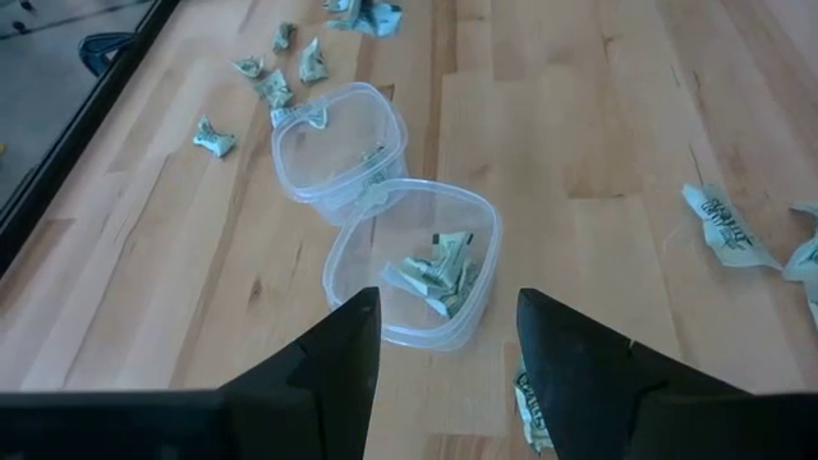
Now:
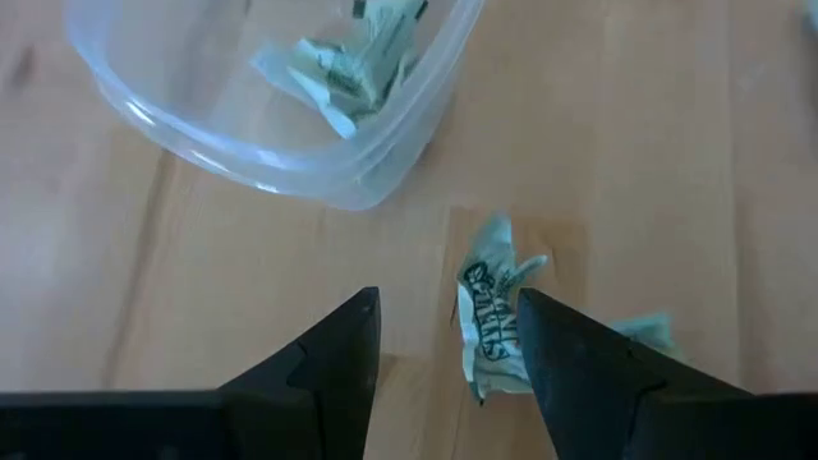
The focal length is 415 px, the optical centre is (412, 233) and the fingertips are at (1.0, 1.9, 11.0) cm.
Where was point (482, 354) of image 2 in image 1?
[535, 426]
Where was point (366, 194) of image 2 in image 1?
[456, 343]
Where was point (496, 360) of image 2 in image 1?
[543, 429]
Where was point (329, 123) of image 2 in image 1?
[429, 305]
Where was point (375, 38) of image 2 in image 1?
[448, 256]
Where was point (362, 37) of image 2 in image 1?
[441, 256]
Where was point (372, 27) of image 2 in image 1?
[445, 250]
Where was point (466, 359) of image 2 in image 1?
[526, 430]
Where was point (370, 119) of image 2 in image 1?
[450, 299]
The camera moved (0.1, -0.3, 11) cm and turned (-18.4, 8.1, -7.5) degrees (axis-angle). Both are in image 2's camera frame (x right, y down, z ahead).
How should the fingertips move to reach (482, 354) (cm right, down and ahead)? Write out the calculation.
Match in image 1: (535, 426)
Lens distortion: small
With the camera's turn undone = (535, 426) rotated by (18.4, -8.1, 7.5) degrees = (450, 287)
Parallax in y = 287 - 354 = -67 px
Pixels from centre = 287 - 233 = 54 px
Depth = (focal length * move down - pixels from centre * move ahead) / parallax = (415 * (-0.3) - 54 * 11) / (-67) = (-124.5 - 594) / (-67) = -718.5 / (-67) = 10.7 cm
Right of the camera = (x - centre x) * depth / focal length = (482 - 412) * 10.7 / 415 = 1.8 cm
Down from the camera = (y - centre y) * depth / focal length = (354 - 233) * 10.7 / 415 = 3.1 cm
From the fingertips = (right, down, depth) - fingertips = (1.8, 3.1, 10.7) - (1.0, 1.9, 11.0) = (0.8, 1.2, -0.3) cm
Would closing now pinch that exact spot? maybe
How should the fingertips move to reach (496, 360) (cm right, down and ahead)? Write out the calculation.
Match in image 1: (543, 429)
Lens distortion: small
With the camera's turn undone = (543, 429) rotated by (18.4, -8.1, 7.5) degrees = (457, 290)
Parallax in y = 290 - 360 = -70 px
Pixels from centre = 290 - 233 = 57 px
Depth = (focal length * move down - pixels from centre * move ahead) / parallax = (415 * (-0.3) - 57 * 11) / (-70) = (-124.5 - 627) / (-70) = -751.5 / (-70) = 10.7 cm
Right of the camera = (x - centre x) * depth / focal length = (496 - 412) * 10.7 / 415 = 2.2 cm
Down from the camera = (y - centre y) * depth / focal length = (360 - 233) * 10.7 / 415 = 3.3 cm
From the fingertips = (right, down, depth) - fingertips = (2.2, 3.3, 10.7) - (1.0, 1.9, 11.0) = (1.2, 1.4, -0.3) cm
Would closing now pinch that exact spot? maybe
